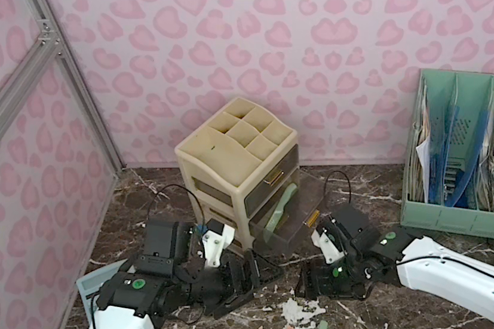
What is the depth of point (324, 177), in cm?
121.5
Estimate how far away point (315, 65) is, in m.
1.05
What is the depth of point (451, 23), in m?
0.98
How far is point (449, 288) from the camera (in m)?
0.57
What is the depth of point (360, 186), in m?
1.19
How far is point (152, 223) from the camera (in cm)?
60.7
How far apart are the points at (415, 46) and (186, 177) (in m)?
0.59
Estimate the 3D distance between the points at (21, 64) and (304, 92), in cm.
59.6
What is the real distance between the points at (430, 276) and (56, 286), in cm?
84.1
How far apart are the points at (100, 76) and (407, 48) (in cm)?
72.5
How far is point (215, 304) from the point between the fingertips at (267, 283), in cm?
10.5
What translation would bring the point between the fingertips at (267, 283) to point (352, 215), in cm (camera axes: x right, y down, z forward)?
13.9, -11.8, -6.2
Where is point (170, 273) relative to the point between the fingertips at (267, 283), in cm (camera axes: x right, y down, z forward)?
-11.6, -4.2, -15.8
